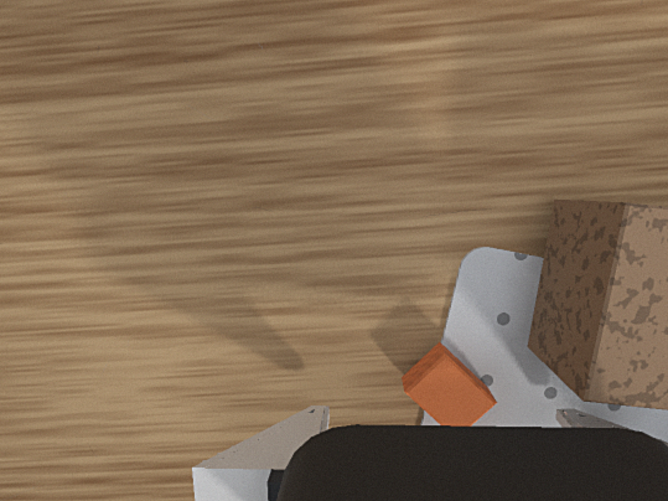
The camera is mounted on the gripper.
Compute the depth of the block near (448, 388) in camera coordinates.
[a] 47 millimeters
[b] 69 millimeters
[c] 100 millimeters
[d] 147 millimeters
[d]
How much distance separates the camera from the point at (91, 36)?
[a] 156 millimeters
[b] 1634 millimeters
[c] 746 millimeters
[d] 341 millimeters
[a]
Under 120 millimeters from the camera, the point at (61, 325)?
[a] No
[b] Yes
[a]
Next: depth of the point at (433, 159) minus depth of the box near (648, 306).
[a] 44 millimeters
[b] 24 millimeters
[a]
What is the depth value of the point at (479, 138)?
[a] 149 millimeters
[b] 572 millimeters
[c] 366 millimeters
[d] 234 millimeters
[a]
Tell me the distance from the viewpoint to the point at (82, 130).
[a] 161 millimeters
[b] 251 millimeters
[a]
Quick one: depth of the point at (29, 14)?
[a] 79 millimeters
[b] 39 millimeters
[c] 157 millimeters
[c]
